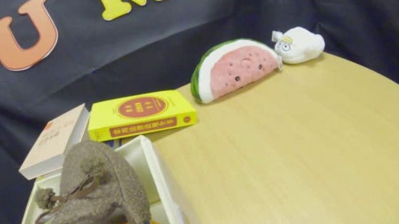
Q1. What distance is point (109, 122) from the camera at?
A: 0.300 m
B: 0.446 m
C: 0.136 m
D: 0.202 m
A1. B

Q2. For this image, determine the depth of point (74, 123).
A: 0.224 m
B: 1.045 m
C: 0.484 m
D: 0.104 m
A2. C

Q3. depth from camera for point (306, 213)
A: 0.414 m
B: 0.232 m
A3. B

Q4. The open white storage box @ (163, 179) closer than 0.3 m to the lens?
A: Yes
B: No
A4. A

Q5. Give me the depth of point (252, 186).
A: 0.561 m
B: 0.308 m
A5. B

